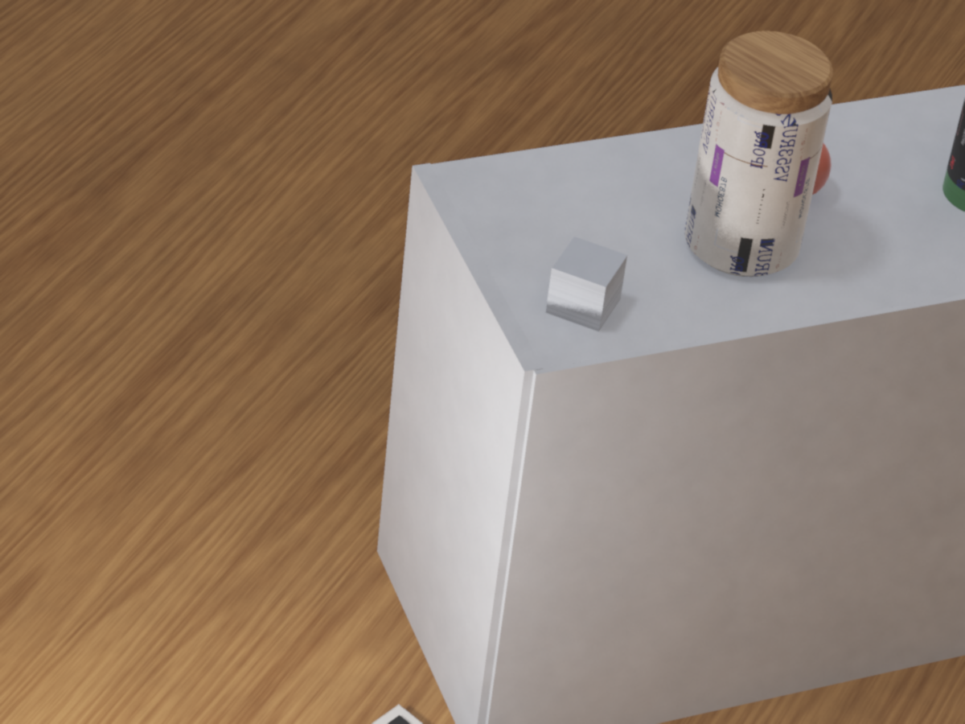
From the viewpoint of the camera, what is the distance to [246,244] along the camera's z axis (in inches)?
85.58

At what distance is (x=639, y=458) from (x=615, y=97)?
0.778 m

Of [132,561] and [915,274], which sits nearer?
[915,274]

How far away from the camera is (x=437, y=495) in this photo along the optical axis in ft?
5.808

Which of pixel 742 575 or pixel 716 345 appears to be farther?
pixel 742 575

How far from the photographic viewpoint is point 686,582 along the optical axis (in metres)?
1.742

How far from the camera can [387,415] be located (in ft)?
6.683

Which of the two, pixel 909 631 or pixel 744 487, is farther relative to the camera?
pixel 909 631

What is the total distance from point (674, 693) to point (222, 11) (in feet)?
2.877

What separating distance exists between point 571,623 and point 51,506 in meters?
0.421

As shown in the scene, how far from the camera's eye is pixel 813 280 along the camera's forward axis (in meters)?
1.655

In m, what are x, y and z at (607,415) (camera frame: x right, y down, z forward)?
(0.074, 0.032, 1.612)

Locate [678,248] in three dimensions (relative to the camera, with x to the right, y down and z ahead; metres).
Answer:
(0.120, -0.069, 1.666)

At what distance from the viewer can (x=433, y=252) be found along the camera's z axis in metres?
1.693

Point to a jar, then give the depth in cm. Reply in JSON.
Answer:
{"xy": [759, 154], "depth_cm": 158.4}

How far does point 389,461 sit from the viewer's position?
1.862 metres

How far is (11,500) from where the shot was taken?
193.5 cm

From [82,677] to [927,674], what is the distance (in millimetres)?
580
